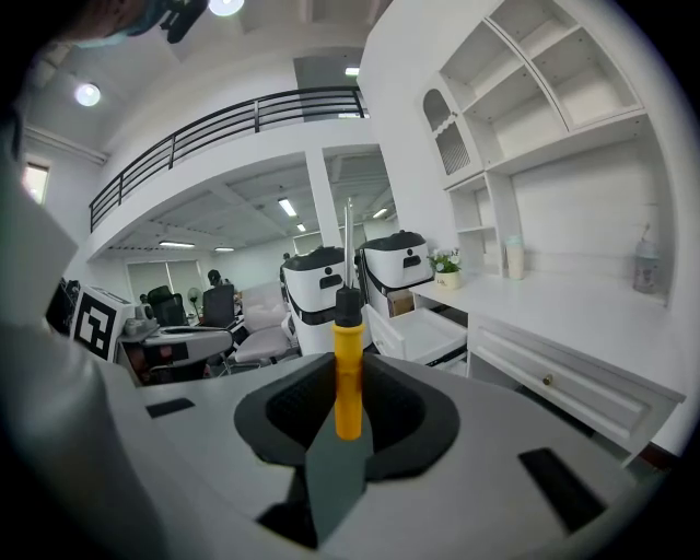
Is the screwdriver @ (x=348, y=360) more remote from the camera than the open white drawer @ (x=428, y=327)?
no

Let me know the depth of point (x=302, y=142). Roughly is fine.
1.6 metres

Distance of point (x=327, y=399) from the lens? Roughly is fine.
0.1 metres

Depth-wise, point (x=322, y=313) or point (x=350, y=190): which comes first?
point (x=322, y=313)

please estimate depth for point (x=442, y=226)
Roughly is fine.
1.2 metres

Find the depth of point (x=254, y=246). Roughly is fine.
4.0 metres

